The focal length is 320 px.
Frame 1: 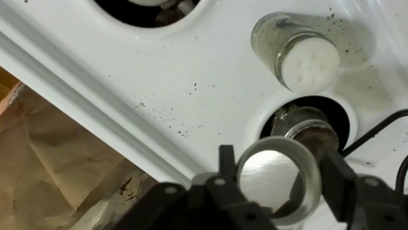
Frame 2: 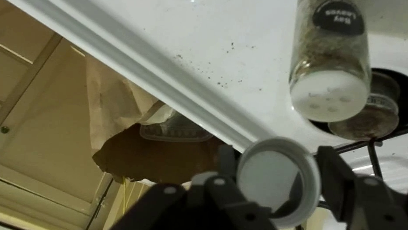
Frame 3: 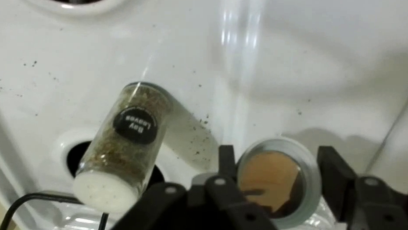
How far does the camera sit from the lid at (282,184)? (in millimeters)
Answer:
167
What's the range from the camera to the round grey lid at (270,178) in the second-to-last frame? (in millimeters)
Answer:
169
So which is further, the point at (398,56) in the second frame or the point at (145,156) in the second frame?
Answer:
point at (145,156) in the second frame
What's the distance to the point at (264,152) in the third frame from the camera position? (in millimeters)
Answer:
174
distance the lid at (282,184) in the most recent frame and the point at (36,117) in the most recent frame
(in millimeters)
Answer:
233
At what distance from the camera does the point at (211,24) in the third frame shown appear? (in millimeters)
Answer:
204
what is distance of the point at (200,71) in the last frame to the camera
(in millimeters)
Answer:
229
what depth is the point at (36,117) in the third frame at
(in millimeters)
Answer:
295
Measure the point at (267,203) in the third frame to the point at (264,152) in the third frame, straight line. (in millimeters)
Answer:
27
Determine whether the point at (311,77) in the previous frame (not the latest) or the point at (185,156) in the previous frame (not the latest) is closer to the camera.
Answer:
point at (311,77) in the previous frame (not the latest)
